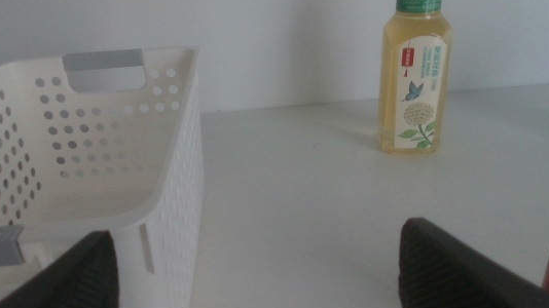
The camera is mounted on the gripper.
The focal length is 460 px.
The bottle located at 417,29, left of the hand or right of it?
Right
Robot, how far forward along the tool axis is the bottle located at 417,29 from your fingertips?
334 mm
